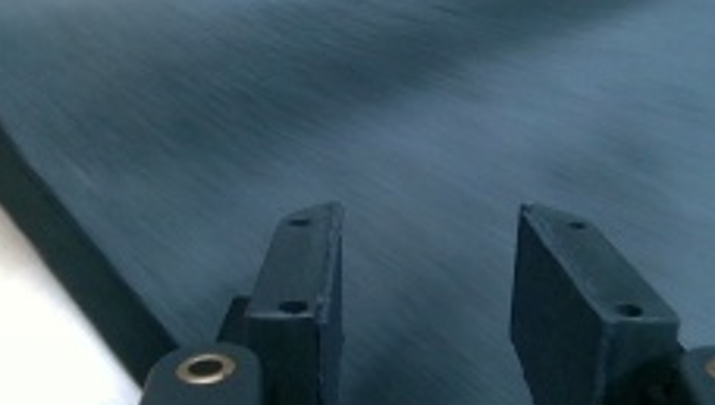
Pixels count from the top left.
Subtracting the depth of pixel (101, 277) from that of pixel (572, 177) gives 1.4 inches.
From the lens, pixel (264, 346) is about 2.9 inches away.
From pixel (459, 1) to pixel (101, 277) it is 4.3 inches.
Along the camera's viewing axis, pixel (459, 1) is 6.8 inches out.
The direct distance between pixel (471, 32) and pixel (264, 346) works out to 4.7 inches.
